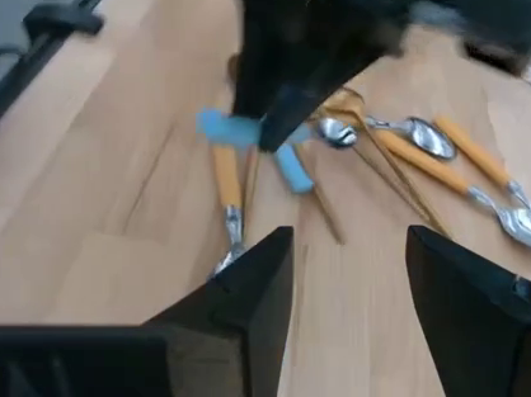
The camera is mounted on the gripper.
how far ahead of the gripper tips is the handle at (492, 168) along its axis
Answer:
0.261m
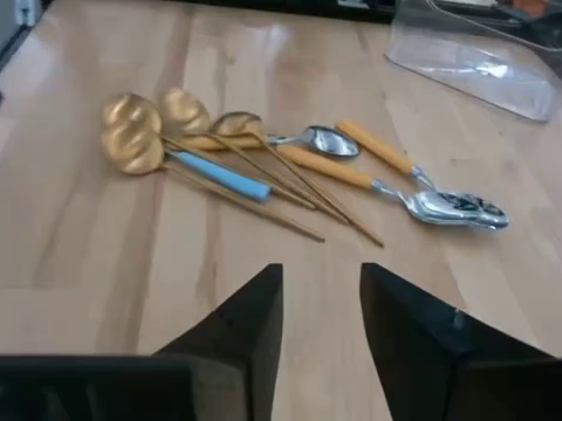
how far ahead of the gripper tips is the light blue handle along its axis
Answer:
0.214m
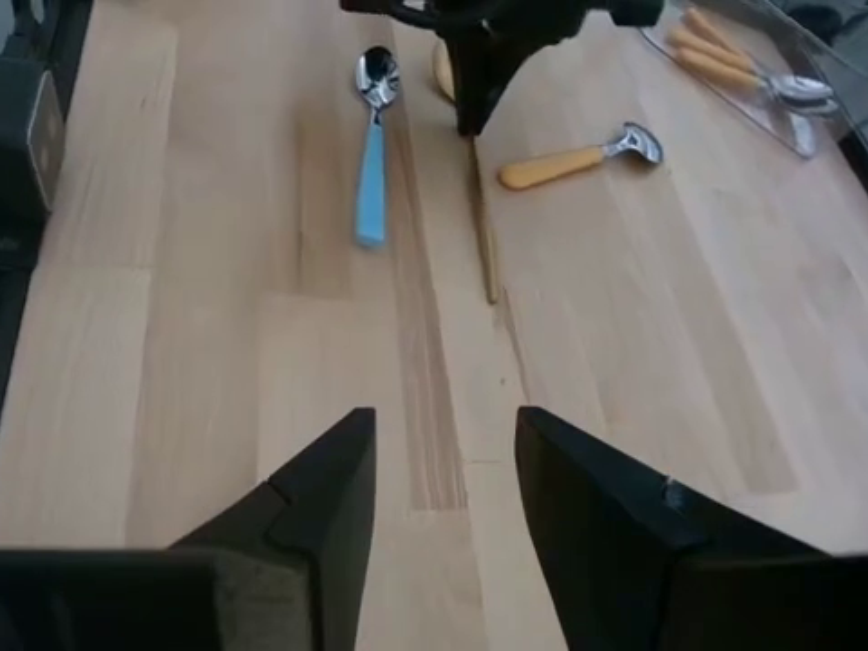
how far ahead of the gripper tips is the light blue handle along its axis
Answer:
0.232m
